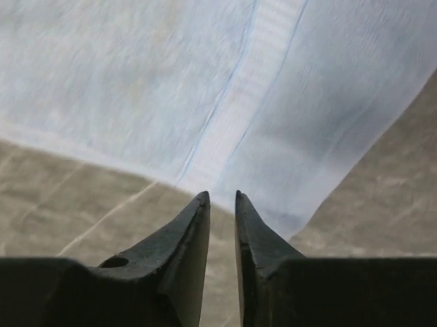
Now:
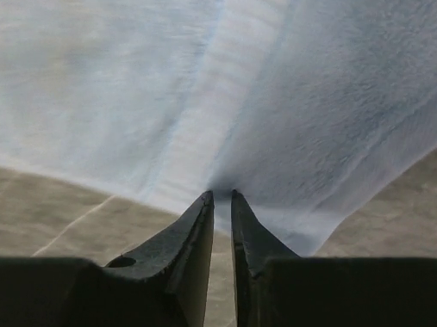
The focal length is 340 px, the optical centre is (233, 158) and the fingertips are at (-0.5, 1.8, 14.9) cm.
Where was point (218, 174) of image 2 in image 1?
[233, 164]
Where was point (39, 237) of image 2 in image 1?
[79, 225]
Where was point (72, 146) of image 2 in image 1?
[133, 140]
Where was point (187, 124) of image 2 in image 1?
[217, 125]
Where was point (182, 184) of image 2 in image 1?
[207, 172]
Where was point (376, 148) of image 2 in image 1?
[340, 143]
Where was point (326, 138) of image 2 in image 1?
[310, 138]
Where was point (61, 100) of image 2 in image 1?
[135, 105]
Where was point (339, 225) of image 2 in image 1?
[317, 209]
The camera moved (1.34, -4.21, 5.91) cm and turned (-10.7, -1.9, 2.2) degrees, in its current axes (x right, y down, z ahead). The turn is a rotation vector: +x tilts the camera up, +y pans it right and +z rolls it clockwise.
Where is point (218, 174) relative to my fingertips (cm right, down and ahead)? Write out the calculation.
In image 1: (233, 164)
Lens distortion: small
With the camera's turn undone = (233, 164) rotated by (10.7, 1.9, -2.2) degrees = (243, 100)
Shift in y = 100 - 174 = -74 px
Pixels from centre = 100 - 158 = -58 px
Depth = (focal length × move down - pixels from centre × move ahead) / shift = (340 × (-4.21) - (-58) × 5.91) / (-74) = (-1431.4 - (-342.78)) / (-74) = -1088.62 / (-74) = 14.7 cm
Right of the camera = (x - centre x) × depth / focal length = (218 - 233) × 14.7 / 340 = -0.6 cm
Down from the camera = (y - centre y) × depth / focal length = (174 - 158) × 14.7 / 340 = 0.7 cm
Offset = (right, down, depth) - fingertips = (-0.6, 0.7, 14.7) - (-0.5, 1.8, 14.9) = (-0.1, -1.1, -0.2) cm
Would closing now pinch that exact spot? maybe
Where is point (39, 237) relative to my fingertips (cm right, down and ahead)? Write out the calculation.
In image 1: (79, 225)
Lens distortion: small
With the camera's turn undone = (79, 225) rotated by (10.7, 1.9, -2.2) degrees = (97, 166)
Shift in y = 166 - 237 = -71 px
Pixels from centre = 166 - 158 = 8 px
Depth = (focal length × move down - pixels from centre × move ahead) / shift = (340 × (-4.21) - 8 × 5.91) / (-71) = (-1431.4 - 47.28) / (-71) = -1478.68 / (-71) = 20.8 cm
Right of the camera = (x - centre x) × depth / focal length = (39 - 233) × 20.8 / 340 = -11.9 cm
Down from the camera = (y - centre y) × depth / focal length = (237 - 158) × 20.8 / 340 = 4.8 cm
Offset = (right, down, depth) - fingertips = (-11.9, 4.8, 20.8) - (-0.5, 1.8, 14.9) = (-11.4, 3.0, 5.9) cm
Would closing now pinch that exact spot? no
